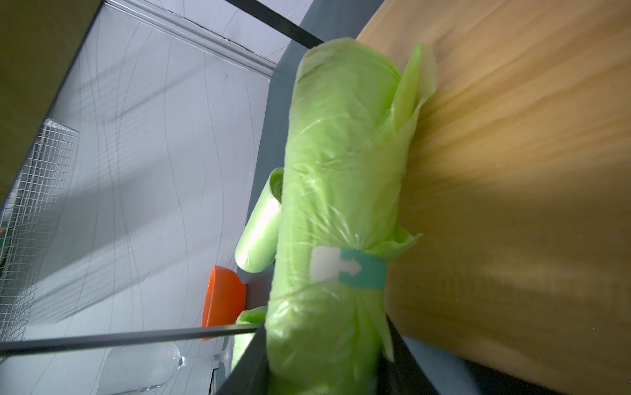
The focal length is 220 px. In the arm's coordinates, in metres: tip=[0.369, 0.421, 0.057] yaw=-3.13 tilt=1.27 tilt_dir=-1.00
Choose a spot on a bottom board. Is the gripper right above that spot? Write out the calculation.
Bottom board: pixel (511, 171)
Spot straight below the gripper: (390, 323)
Offset right in the image ≈ 0.068 m
Offset up in the image ≈ 0.042 m
Image right, in the arm's axes = (cos(yaw), sin(yaw)) = (cos(-3.13), sin(-3.13)) = (-1.000, -0.012)
Image up, in the arm's axes = (-sin(yaw), cos(yaw)) = (0.012, -1.000)
Move = offset right · image right + offset up · image up = 0.068 · (-1.000, -0.012) + 0.042 · (0.012, -1.000) = (-0.067, -0.043) m
New position = tip + move = (0.369, 0.421) + (-0.067, -0.043) = (0.302, 0.378) m
Length of the move = √((-0.067)² + (-0.043)²) = 0.080 m
Lined up (within 0.02 m)? 0.080 ≥ 0.02, so no
